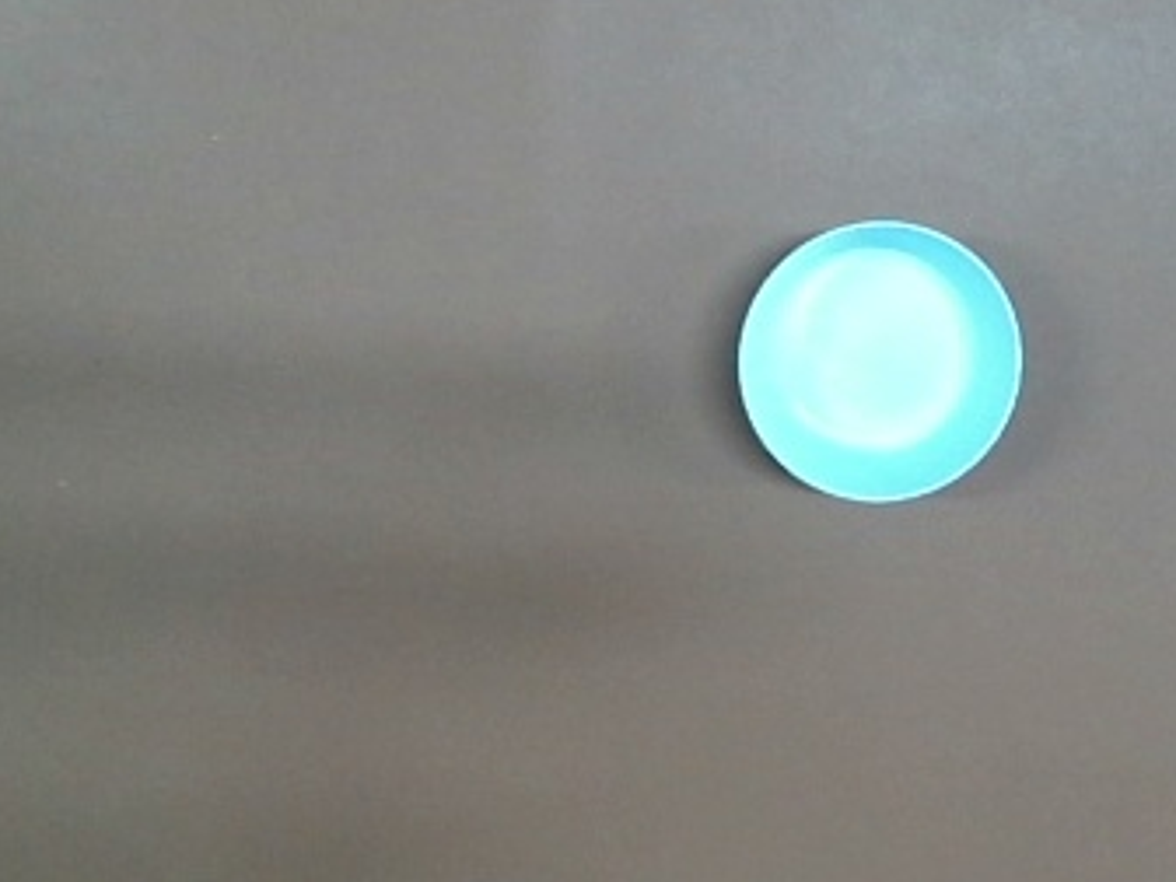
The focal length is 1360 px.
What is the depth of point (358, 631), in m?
0.638
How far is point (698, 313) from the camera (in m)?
0.610
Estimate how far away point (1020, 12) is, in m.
0.584
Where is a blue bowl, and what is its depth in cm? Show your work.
Location: (876, 334)
Opposite edges: (740, 362), (1020, 362)
Span in pixels = 1020 − 740 = 280 px
Actual span ≈ 12.1 cm
Distance = focal length × actual span / span in pixels = 1360 × 12.1 / 280 = 58.8 cm
